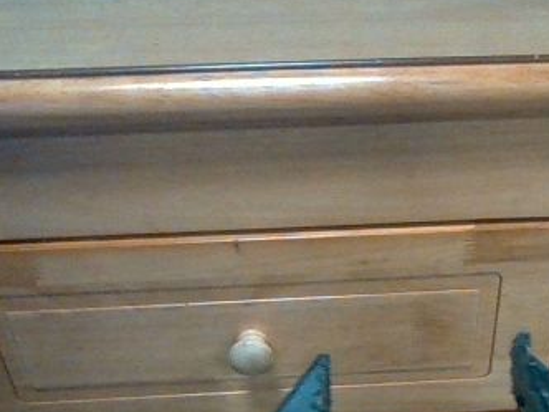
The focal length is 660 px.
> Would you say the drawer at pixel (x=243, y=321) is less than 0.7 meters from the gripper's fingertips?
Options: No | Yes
Yes
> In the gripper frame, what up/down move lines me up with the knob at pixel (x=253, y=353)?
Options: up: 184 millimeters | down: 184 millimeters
down: 184 millimeters
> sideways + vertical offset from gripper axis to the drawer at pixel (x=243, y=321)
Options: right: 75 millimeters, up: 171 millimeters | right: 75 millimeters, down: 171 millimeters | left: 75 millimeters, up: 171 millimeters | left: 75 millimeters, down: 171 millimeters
left: 75 millimeters, down: 171 millimeters
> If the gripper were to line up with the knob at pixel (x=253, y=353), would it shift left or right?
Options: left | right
left
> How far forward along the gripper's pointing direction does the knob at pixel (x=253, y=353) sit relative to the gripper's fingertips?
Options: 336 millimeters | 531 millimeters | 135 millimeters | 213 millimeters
213 millimeters
